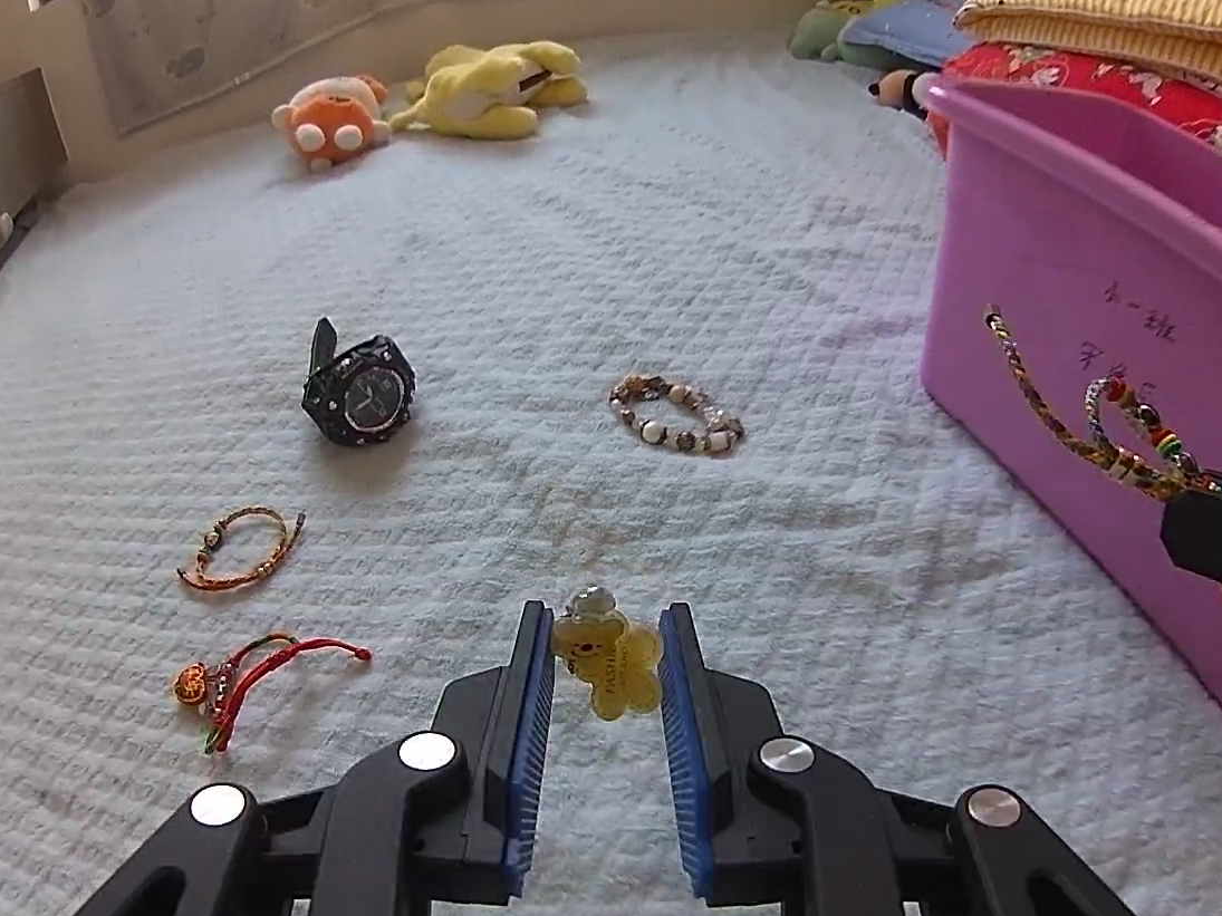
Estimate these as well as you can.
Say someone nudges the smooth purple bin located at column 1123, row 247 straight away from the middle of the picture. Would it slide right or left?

right

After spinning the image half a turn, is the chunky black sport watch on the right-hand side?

yes

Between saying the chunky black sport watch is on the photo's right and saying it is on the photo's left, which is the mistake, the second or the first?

the first

